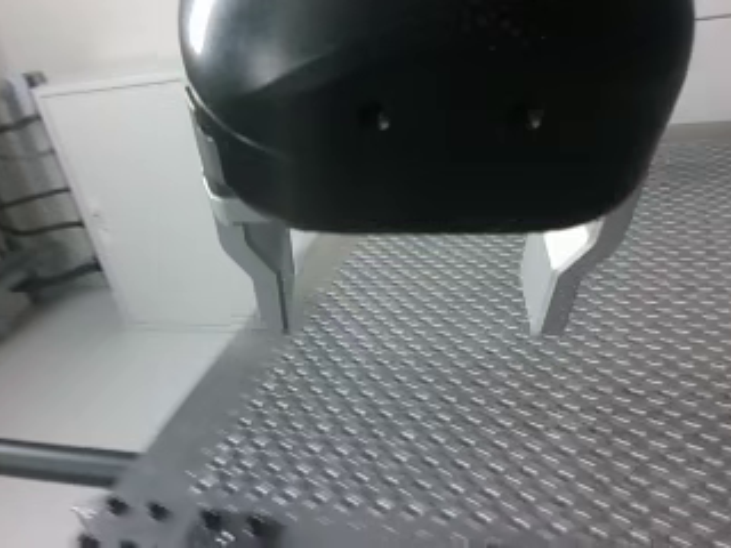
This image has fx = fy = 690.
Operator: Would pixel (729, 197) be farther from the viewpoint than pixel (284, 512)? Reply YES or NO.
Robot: YES.
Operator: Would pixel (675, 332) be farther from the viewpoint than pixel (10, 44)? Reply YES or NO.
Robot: NO.
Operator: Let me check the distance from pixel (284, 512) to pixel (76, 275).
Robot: ~2.03 m.
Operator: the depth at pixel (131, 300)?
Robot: ~1.98 m.
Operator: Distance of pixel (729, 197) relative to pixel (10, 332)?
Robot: ~2.10 m.
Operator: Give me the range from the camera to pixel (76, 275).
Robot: ~2.24 m.
